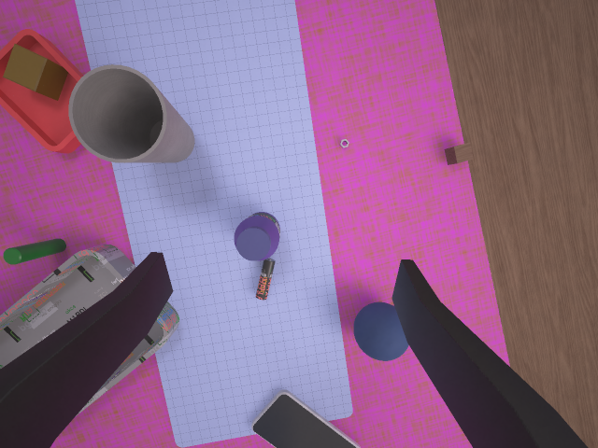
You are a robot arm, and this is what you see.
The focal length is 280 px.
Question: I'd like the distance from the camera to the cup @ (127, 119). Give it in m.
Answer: ~0.285 meters

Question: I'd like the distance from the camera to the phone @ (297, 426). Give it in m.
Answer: ~0.375 meters

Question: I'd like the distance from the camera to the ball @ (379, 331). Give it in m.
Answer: ~0.312 meters

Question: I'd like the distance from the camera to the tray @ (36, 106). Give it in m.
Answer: ~0.319 meters

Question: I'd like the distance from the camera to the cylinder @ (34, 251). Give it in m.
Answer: ~0.299 meters

